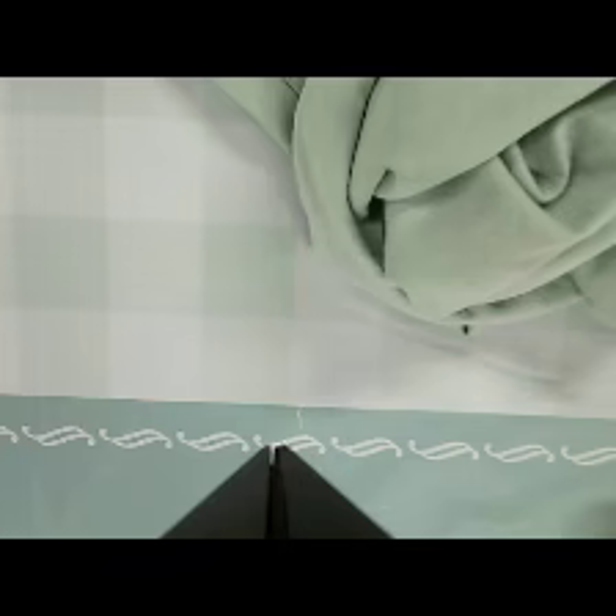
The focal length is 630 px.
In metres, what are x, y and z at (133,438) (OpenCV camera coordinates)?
(-0.065, 0.047, 0.304)

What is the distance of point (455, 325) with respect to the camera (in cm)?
28.8

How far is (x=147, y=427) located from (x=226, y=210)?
11.0 centimetres

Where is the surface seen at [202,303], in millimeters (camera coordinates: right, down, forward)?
(-30, -17, 286)

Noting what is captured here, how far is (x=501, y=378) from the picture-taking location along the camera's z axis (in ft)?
0.971

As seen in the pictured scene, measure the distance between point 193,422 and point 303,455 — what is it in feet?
0.182

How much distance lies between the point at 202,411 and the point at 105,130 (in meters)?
0.132

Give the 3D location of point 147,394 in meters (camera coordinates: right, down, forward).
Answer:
(-0.057, 0.025, 0.297)

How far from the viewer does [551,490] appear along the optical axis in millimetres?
309

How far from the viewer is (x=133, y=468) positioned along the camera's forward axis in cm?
30.8

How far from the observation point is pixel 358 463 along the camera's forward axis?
0.305 meters

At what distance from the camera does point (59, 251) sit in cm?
27.9

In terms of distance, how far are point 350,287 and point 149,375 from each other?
10.2 centimetres

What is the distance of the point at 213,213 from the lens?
0.906 ft

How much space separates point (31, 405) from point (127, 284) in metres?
0.076

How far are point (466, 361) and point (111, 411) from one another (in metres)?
0.169

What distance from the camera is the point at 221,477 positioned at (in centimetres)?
30.8

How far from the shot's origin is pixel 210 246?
280 mm
